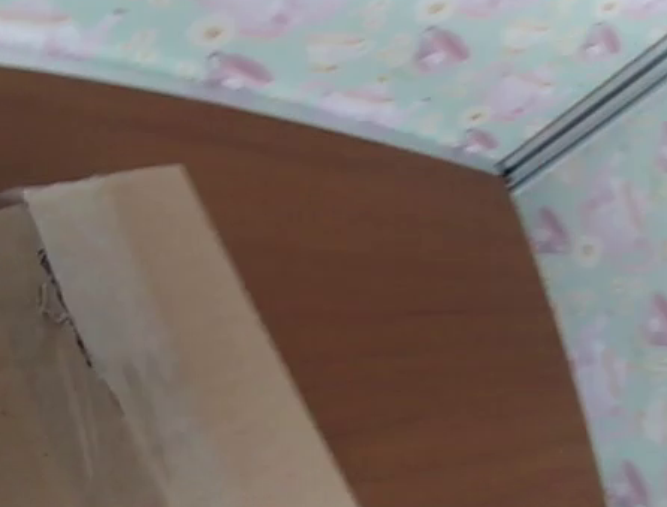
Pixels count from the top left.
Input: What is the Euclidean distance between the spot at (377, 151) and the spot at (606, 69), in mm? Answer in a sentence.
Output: The estimated distance from the spot at (606, 69) to the spot at (377, 151) is 298 mm.
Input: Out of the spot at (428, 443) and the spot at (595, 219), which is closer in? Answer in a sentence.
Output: Between the spot at (428, 443) and the spot at (595, 219), the lens is nearest to the spot at (428, 443).
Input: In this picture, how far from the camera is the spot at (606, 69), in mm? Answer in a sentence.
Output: Along the camera's viewing axis, the spot at (606, 69) is 643 mm out.
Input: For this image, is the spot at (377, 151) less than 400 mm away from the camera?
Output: no
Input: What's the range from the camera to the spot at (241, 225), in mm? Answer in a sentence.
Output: The camera sees the spot at (241, 225) at a depth of 446 mm.
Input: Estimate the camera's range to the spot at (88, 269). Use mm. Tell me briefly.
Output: The scene depth at the spot at (88, 269) is 179 mm.
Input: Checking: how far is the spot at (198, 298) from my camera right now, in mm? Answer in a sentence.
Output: Along the camera's viewing axis, the spot at (198, 298) is 199 mm out.
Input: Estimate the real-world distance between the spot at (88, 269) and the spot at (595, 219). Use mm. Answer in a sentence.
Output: The distance separating the spot at (88, 269) and the spot at (595, 219) is roughly 651 mm.
